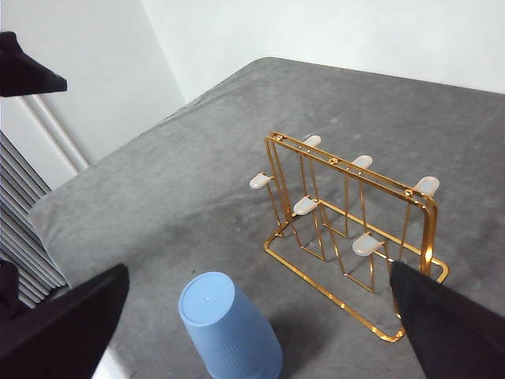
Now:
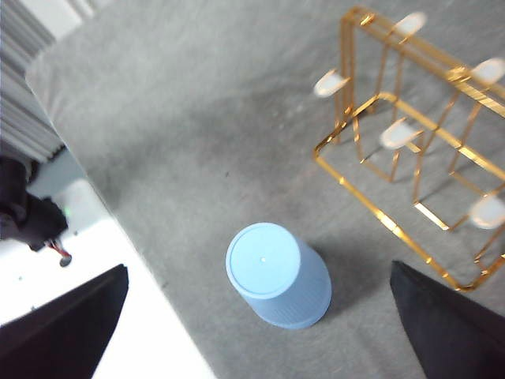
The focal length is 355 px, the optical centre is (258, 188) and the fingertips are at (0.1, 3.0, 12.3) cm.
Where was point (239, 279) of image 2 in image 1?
[188, 314]
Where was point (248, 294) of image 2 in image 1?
[193, 324]
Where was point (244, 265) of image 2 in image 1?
[192, 304]
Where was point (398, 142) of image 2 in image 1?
[305, 209]
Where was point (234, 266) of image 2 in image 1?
[185, 306]
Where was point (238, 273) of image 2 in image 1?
[188, 310]
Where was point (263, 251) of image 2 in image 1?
[208, 293]
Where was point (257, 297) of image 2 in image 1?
[199, 325]
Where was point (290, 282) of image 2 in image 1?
[226, 311]
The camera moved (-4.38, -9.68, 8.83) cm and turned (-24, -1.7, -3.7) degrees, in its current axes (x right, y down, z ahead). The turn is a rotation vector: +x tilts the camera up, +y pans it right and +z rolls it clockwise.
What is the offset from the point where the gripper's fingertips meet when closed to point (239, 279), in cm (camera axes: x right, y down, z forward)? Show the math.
Same point in image 1: (188, 314)
Lens distortion: small
Corrected for the turn = (188, 314) rotated by (24, 1.7, 3.7) degrees = (200, 156)
Parallax in y = 156 − 279 = -123 px
Pixels from centre = 156 − 188 = -32 px
Depth = (focal length × move down − pixels from centre × move ahead) / parallax = (355 × (-9.68) − (-32) × 8.83) / (-123) = (-3436.4 − (-282.56)) / (-123) = -3153.84 / (-123) = 25.6 cm
Right of the camera = (x − centre x) × depth / focal length = (239 − 258) × 25.6 / 355 = -1.4 cm
Down from the camera = (y − centre y) × depth / focal length = (279 − 188) × 25.6 / 355 = 6.6 cm
From the fingertips = (right, down, depth) − fingertips = (-1.4, 6.6, 25.6) − (0.1, 3.0, 12.3) = (-1.5, 3.6, 13.3) cm
Would the fingertips close on that exact spot? no
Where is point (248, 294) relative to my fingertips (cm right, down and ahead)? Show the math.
Same point in image 1: (193, 324)
Lens distortion: small
Corrected for the turn = (193, 324) rotated by (24, 1.7, 3.7) degrees = (204, 165)
Parallax in y = 165 − 294 = -129 px
Pixels from centre = 165 − 188 = -23 px
Depth = (focal length × move down − pixels from centre × move ahead) / parallax = (355 × (-9.68) − (-23) × 8.83) / (-129) = (-3436.4 − (-203.09)) / (-129) = -3233.31 / (-129) = 25.1 cm
Right of the camera = (x − centre x) × depth / focal length = (248 − 258) × 25.1 / 355 = -0.7 cm
Down from the camera = (y − centre y) × depth / focal length = (294 − 188) × 25.1 / 355 = 7.5 cm
From the fingertips = (right, down, depth) − fingertips = (-0.7, 7.5, 25.1) − (0.1, 3.0, 12.3) = (-0.8, 4.5, 12.8) cm
Would the fingertips close on that exact spot? no
